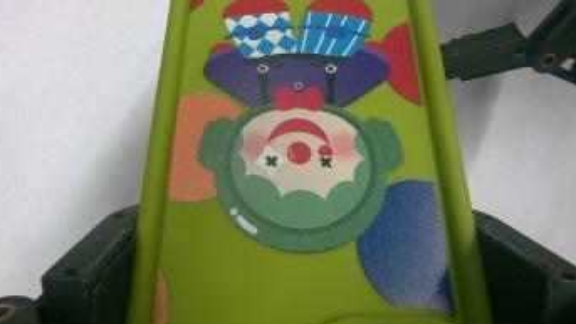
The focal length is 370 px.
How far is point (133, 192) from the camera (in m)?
0.172
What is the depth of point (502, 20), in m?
0.217
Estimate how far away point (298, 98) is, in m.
0.085
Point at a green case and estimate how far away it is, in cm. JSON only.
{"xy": [309, 289], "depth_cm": 7.1}
